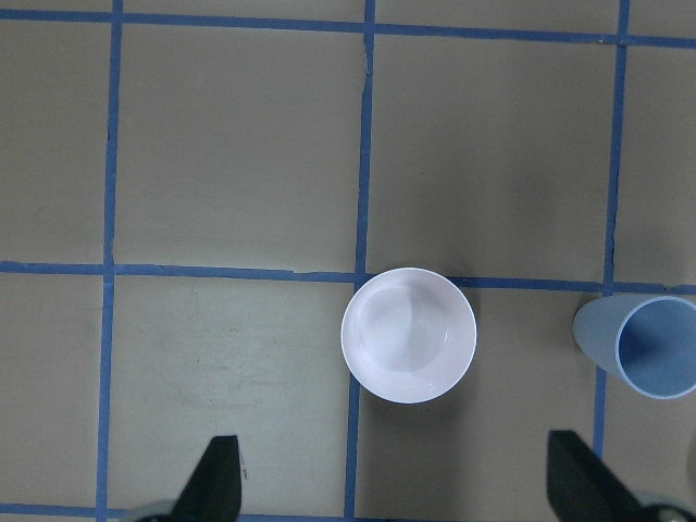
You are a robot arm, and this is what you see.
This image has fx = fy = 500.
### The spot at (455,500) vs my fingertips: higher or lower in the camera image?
lower

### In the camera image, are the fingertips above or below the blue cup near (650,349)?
below

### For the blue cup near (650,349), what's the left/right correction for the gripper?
25.1cm to the right

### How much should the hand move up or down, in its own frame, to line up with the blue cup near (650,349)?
5.1cm down

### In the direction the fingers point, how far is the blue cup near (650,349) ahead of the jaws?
~28.3cm

